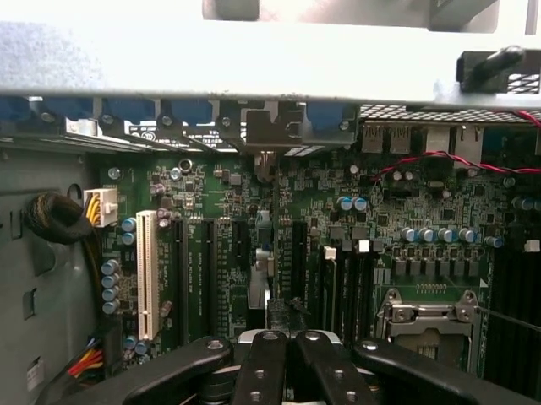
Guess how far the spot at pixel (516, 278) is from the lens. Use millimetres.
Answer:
~234 millimetres.
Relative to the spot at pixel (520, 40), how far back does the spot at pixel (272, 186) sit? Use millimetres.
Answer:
~151 millimetres.
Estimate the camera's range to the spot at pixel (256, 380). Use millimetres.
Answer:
~81 millimetres.
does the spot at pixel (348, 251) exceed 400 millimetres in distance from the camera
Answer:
No.
